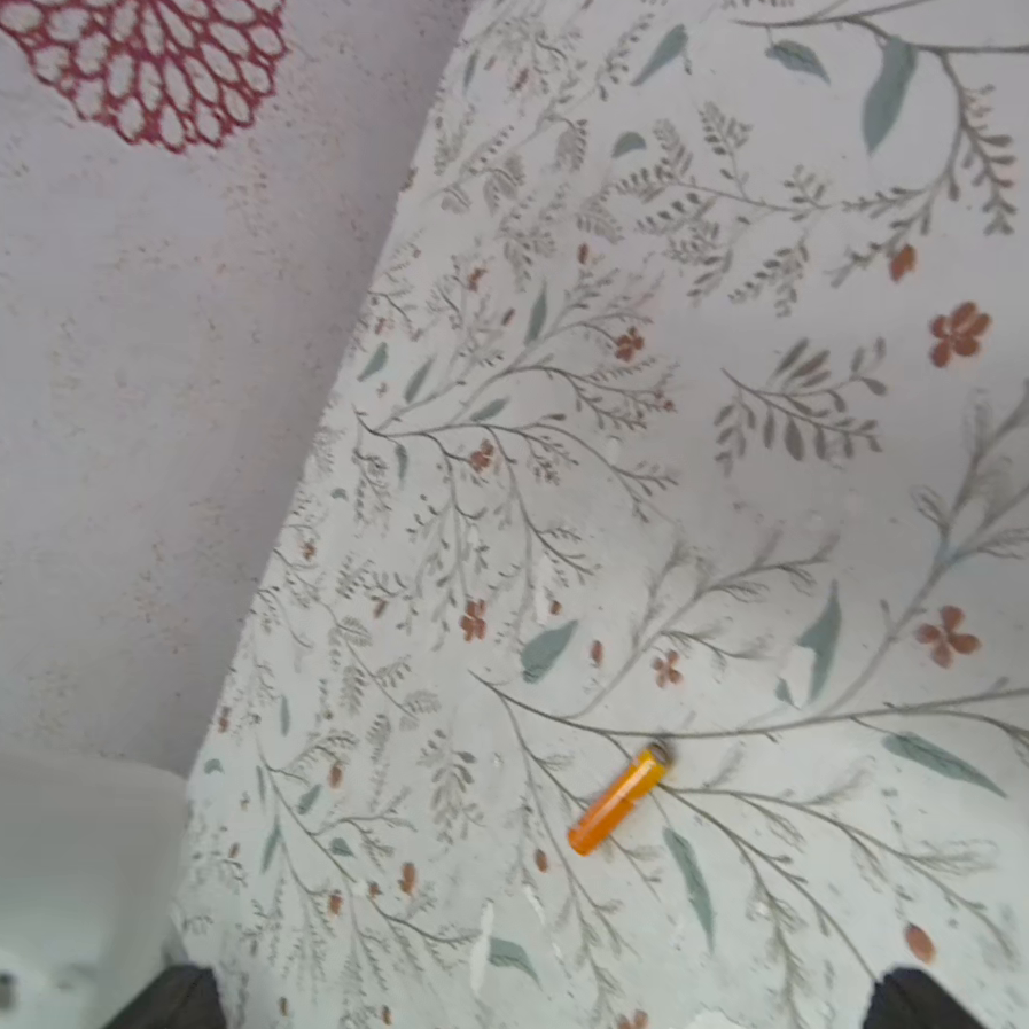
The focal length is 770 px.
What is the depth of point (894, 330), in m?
0.227
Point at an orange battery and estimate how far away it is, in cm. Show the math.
Location: (651, 762)
Edge pixels: (574, 850), (667, 746)
Apparent span = √((667 - 574)² + (850 - 746)²) = 140 px
Physical span ≈ 4.5 cm
Depth = focal length × physical span / apparent span = 770 × 4.5 / 140 = 24.8 cm
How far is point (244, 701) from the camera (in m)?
0.484
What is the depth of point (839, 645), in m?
0.214
